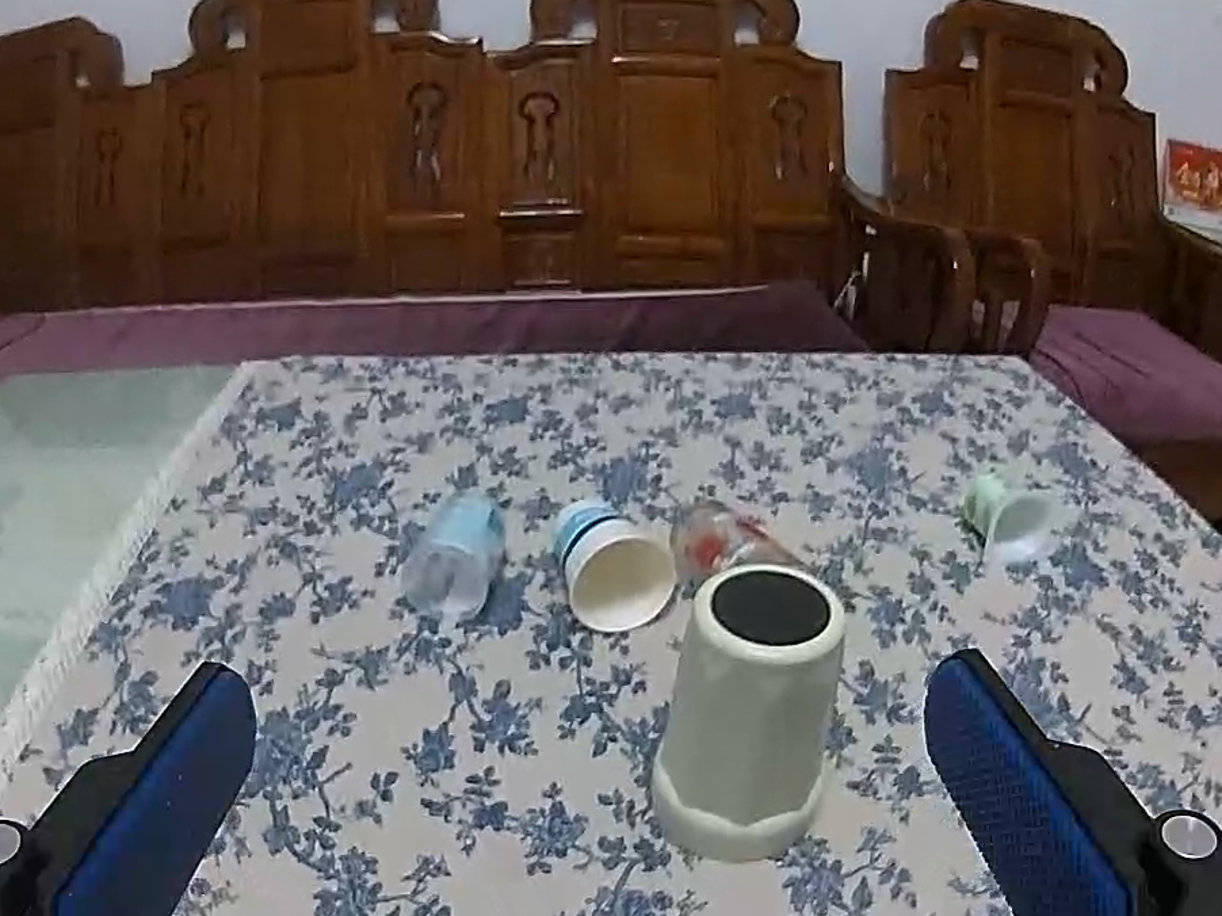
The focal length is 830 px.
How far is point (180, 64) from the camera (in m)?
1.480
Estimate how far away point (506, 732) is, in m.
0.461
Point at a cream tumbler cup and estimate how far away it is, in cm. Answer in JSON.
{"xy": [741, 764], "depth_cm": 35.4}
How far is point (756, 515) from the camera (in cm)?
67.3
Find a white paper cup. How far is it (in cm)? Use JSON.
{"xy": [621, 575], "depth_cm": 53.8}
